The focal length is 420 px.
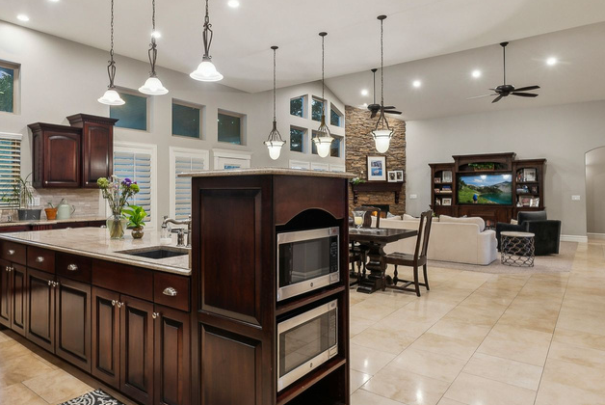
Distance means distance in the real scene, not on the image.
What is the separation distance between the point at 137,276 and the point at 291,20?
4.70 m

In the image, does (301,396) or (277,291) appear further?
(301,396)

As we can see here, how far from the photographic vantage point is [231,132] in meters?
9.34

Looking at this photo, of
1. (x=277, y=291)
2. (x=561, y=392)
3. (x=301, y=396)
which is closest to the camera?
(x=277, y=291)

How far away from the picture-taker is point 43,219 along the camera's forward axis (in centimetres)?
561

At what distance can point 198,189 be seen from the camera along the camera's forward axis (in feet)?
6.59

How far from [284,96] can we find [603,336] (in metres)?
8.25

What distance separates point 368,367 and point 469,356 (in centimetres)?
85

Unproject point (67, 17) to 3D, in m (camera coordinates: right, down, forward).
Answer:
(-3.22, -2.52, 5.36)

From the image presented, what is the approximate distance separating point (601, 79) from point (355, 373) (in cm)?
1030

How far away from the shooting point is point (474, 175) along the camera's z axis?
12.3 m

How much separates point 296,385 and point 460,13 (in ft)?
17.9

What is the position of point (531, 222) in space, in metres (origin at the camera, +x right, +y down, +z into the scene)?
(4.47, 0.38, 8.87)

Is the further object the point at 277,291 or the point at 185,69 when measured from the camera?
the point at 185,69

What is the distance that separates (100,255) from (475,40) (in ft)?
21.5

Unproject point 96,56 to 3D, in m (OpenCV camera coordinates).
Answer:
(-3.42, -2.41, 6.56)

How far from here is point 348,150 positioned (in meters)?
13.8

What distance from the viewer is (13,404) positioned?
7.92 ft

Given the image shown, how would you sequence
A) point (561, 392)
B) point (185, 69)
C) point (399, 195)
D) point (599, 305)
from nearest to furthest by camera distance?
point (561, 392) < point (599, 305) < point (185, 69) < point (399, 195)

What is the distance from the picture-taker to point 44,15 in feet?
17.3

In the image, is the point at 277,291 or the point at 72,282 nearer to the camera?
the point at 277,291

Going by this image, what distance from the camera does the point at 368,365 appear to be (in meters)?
3.20

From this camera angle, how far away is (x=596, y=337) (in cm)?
397
